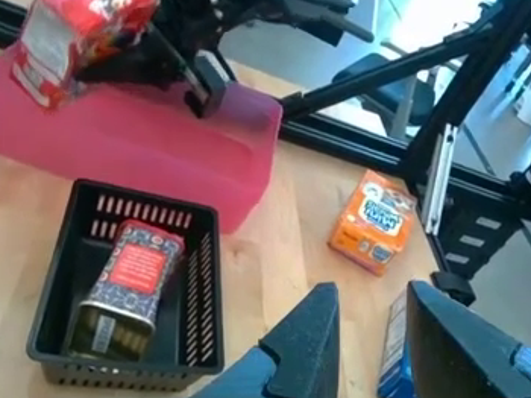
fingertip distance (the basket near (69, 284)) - 11.9 in.
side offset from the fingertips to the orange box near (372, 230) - Right by 1.5 in.
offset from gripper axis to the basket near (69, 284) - Left by 7.5 in, down by 4.3 in.
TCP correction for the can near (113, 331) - Left by 5.6 in, down by 4.6 in.
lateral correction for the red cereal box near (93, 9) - Left by 6.4 in.
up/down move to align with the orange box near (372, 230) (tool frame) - Down by 5.4 in.
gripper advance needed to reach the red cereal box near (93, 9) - 9.9 in.
